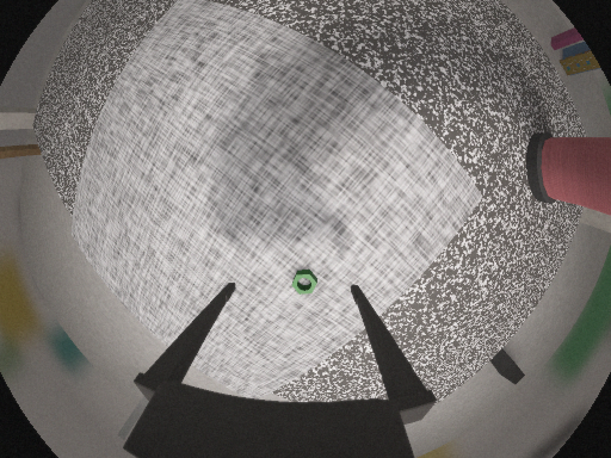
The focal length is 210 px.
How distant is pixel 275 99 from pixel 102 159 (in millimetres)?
239

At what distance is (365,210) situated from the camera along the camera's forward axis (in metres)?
0.17

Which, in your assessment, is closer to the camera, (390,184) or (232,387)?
(390,184)

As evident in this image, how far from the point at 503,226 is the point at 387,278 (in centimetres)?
15.4

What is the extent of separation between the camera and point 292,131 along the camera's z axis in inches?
6.12

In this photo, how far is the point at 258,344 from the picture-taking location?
0.689ft

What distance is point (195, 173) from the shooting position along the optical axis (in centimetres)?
16.8

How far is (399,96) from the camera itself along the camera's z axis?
0.466 ft

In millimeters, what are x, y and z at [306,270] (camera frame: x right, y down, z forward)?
(1, 36, 181)

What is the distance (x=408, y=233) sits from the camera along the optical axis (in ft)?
0.56

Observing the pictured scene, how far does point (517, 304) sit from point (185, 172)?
0.46 meters

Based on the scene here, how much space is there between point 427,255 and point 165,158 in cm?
27.0

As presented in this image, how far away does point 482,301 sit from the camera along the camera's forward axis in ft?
0.60

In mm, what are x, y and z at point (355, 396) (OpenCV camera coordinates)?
(72, 244, 231)

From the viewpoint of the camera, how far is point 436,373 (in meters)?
0.22

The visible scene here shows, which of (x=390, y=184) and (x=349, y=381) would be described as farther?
(x=349, y=381)

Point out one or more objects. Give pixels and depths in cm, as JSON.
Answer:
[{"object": "nut", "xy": [300, 285], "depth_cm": 18.3}]
